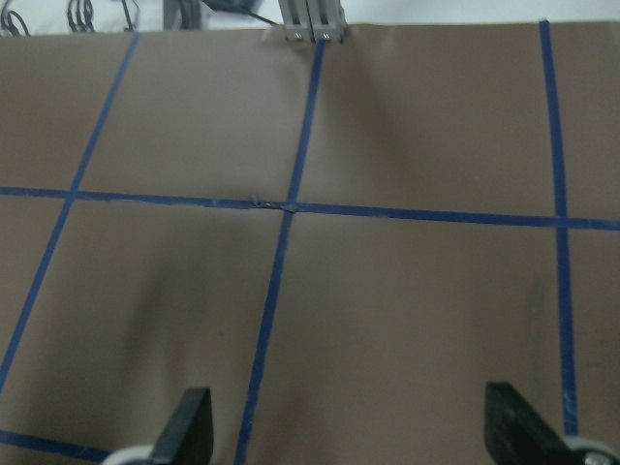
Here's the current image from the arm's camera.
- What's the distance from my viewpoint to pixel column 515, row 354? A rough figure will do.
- approx. 355 mm
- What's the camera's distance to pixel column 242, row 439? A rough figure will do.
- approx. 363 mm
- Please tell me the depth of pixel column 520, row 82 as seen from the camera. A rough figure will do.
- approx. 453 mm
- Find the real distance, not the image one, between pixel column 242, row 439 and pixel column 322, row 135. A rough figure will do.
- approx. 295 mm
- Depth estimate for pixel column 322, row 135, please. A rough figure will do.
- approx. 467 mm
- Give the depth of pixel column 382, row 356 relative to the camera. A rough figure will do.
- approx. 371 mm
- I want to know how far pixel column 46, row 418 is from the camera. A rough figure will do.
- approx. 396 mm
